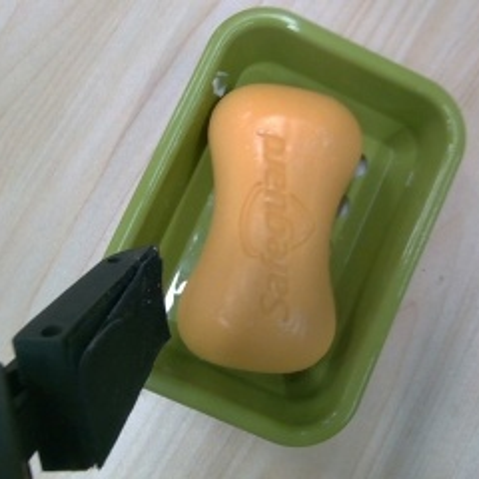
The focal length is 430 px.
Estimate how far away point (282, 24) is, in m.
0.144
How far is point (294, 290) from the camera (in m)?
0.132
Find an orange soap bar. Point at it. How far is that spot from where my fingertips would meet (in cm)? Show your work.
Where the fingertips would meet: pixel (330, 268), depth ≈ 11.4 cm
Orange soap bar: pixel (274, 228), depth ≈ 13.2 cm
Forward = object depth - fingertip depth = 13.2 - 11.4 = 1.8 cm
Right of the fingertips ≈ -1.5 cm
Down from the fingertips ≈ -1.1 cm
Straight-line distance = √(forward² + right² + down²) = √(1.8² + (-1.5)² + (-1.1)²) = 2.6 cm
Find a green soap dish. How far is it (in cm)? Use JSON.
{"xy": [414, 110], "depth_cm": 15.5}
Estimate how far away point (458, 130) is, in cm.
14.6
